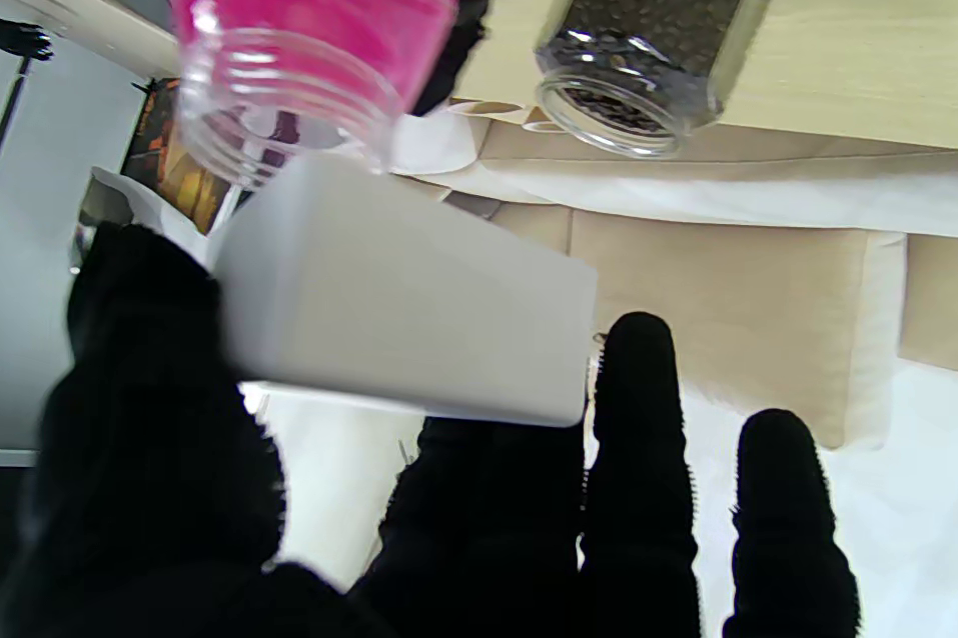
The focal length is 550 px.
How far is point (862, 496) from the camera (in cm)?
45.1
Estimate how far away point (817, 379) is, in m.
0.504
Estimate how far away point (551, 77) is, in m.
0.314
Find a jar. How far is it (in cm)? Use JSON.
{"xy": [650, 29], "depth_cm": 27.1}
